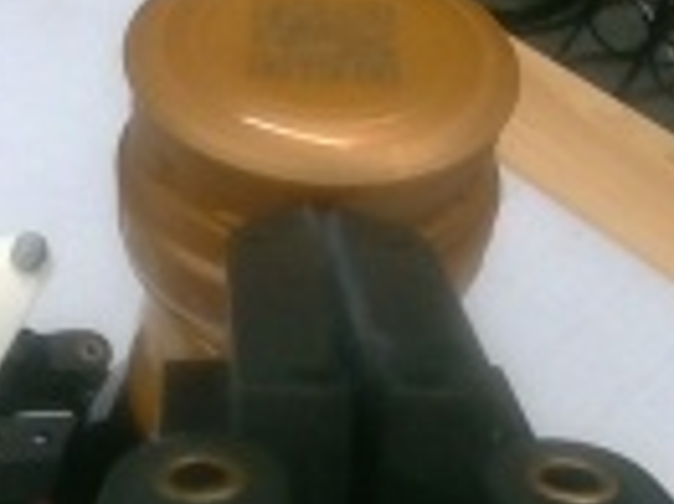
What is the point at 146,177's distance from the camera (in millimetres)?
111

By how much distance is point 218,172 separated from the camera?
0.102m

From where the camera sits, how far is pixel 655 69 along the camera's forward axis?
1.706 metres

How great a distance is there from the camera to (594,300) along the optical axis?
1.392 ft

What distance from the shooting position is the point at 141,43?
0.110m

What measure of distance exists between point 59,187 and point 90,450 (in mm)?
232

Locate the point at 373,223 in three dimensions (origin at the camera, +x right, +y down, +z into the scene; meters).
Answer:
(0.003, -0.002, 0.100)

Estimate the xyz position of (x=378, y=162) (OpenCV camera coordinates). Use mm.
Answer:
(3, -8, 99)

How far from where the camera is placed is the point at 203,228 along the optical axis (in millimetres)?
97

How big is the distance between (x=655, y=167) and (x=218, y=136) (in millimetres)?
435

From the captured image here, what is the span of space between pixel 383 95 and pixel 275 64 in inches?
0.44

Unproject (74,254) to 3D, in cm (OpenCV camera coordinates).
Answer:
(-9.7, 0.1, 40.6)

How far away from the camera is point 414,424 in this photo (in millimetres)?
77

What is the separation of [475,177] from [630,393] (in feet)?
0.991

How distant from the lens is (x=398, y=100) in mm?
107

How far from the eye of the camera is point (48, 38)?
0.493 meters
